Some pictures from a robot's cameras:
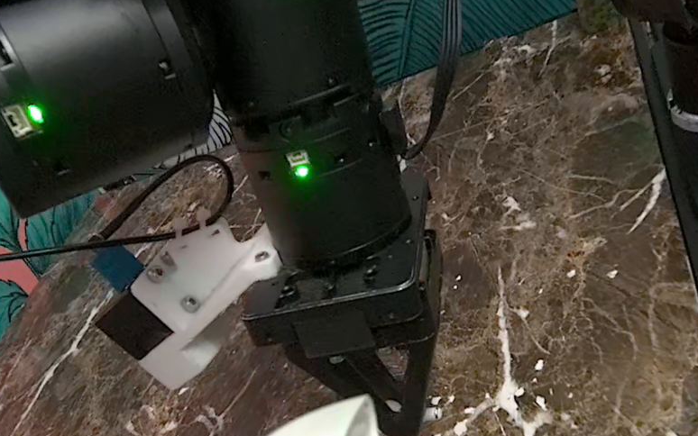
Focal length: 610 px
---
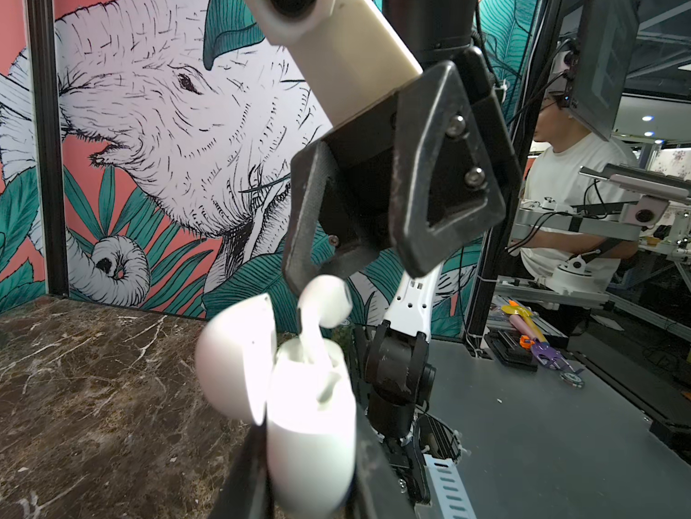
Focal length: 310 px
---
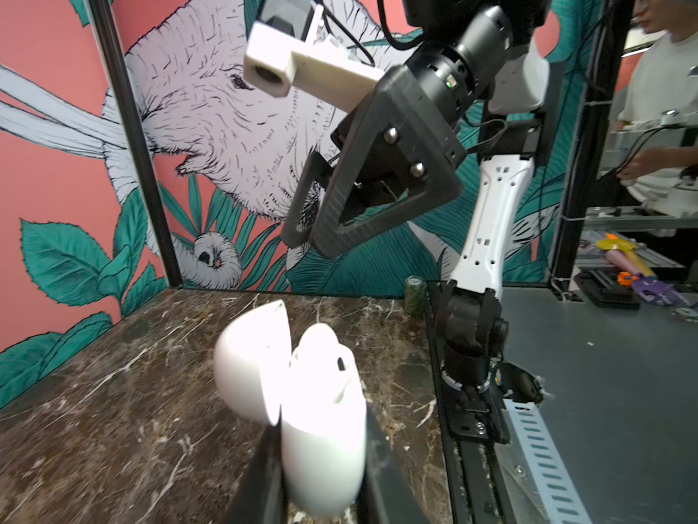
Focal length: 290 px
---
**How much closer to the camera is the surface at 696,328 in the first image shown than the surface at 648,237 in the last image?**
706 mm

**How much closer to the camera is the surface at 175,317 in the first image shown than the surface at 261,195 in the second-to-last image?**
417 mm

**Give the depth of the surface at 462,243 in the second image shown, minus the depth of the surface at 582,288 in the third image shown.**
-583 mm

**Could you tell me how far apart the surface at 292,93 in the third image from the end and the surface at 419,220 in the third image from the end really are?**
70 mm

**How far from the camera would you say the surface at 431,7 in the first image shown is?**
726 mm

